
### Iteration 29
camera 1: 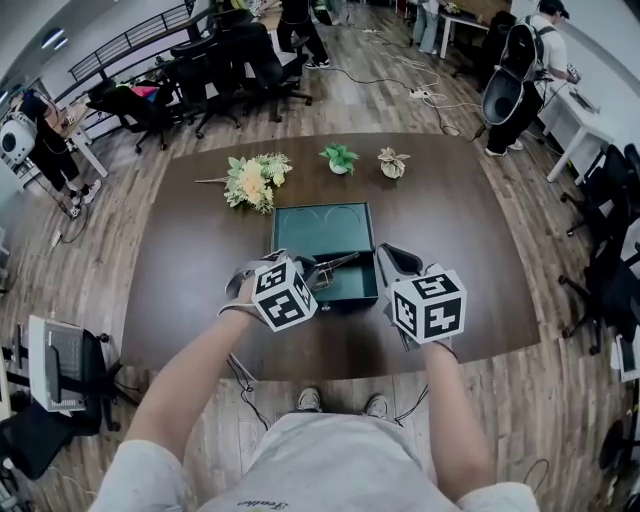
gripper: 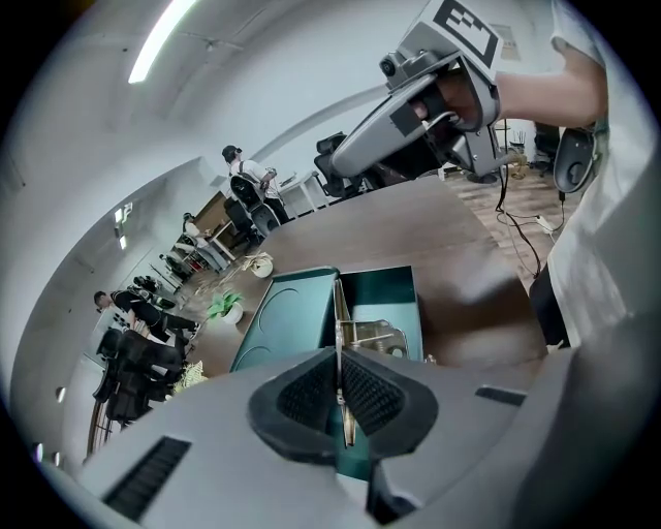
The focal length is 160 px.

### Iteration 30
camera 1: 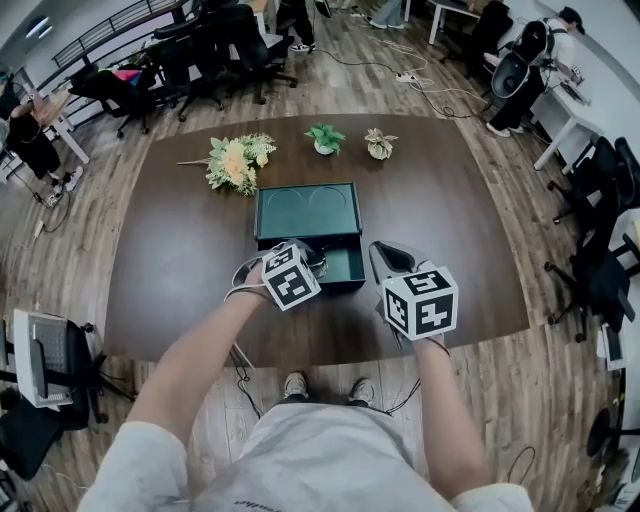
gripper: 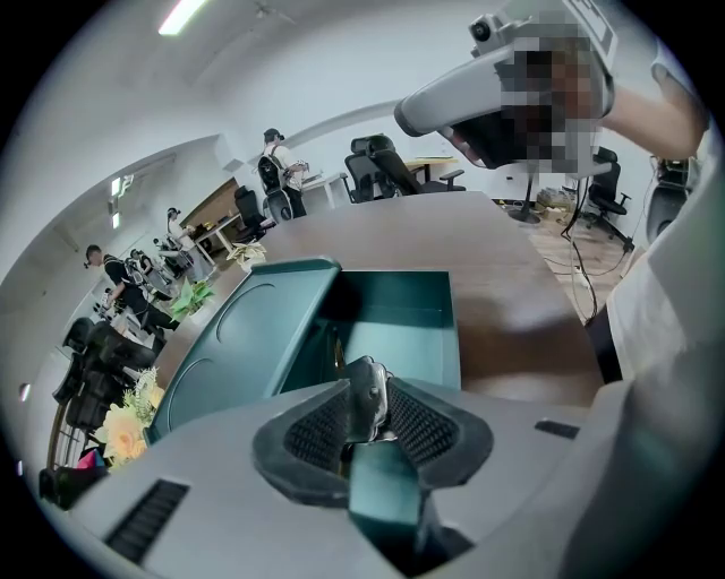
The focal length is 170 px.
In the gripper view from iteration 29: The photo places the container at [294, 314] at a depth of 21.7 centimetres.
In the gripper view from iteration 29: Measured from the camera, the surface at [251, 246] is 320.5 centimetres away.
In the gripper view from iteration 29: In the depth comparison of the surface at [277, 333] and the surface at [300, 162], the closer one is the surface at [277, 333].
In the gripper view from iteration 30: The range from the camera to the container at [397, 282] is 16.9 centimetres.
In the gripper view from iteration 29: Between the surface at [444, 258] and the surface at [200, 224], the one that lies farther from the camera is the surface at [200, 224].
